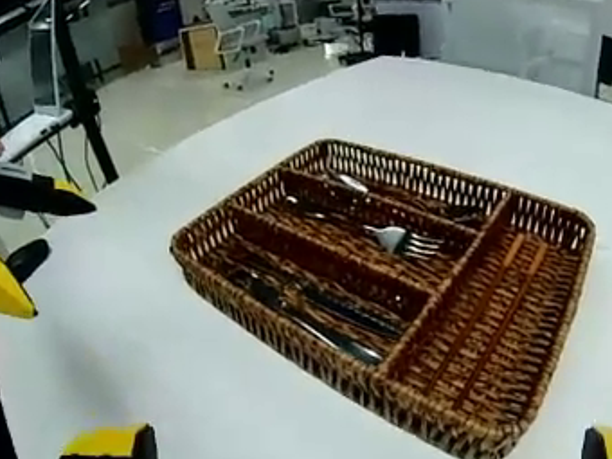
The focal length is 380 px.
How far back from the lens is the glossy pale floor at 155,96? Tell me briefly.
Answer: About 4.22 meters from the camera.
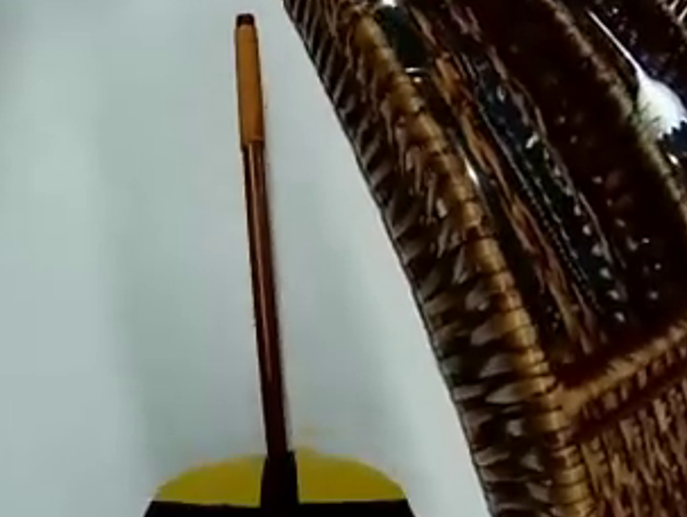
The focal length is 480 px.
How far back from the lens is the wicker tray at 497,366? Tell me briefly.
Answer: About 0.12 meters from the camera.
